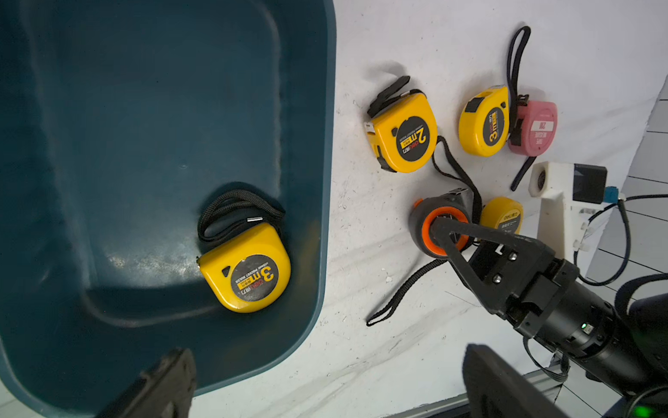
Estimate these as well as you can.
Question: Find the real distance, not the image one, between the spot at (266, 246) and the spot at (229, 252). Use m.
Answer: Approximately 0.026 metres.

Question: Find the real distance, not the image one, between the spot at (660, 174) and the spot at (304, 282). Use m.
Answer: Approximately 0.714 metres.

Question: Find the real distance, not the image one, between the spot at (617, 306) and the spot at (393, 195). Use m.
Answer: Approximately 0.183 metres.

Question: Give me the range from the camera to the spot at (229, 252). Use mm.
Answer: Approximately 201 millimetres.

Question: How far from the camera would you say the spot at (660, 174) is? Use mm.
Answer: Approximately 561 millimetres.

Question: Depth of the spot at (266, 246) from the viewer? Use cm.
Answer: Approximately 21.1 centimetres.

